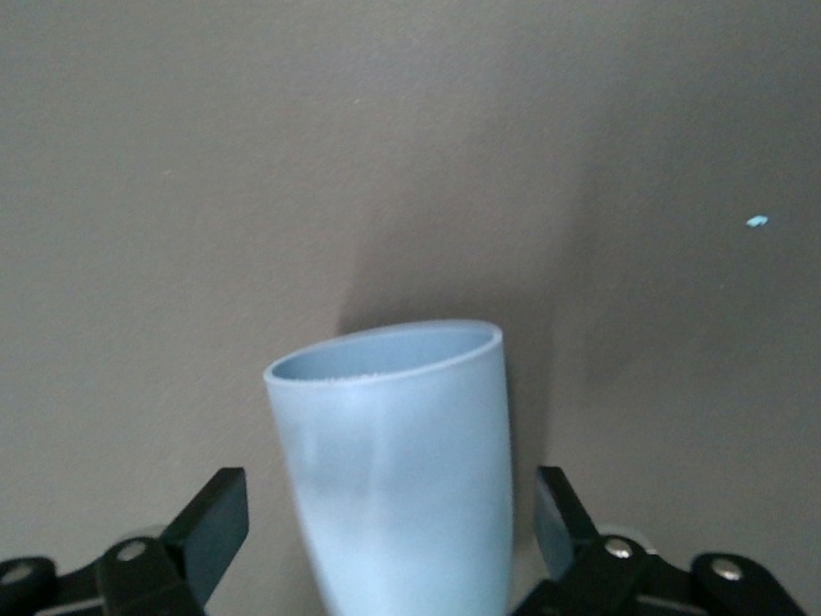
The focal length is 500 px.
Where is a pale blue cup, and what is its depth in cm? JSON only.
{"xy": [391, 413], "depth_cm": 14.3}
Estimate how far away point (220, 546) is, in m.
0.131
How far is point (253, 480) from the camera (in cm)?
20.9
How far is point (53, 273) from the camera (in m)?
0.210
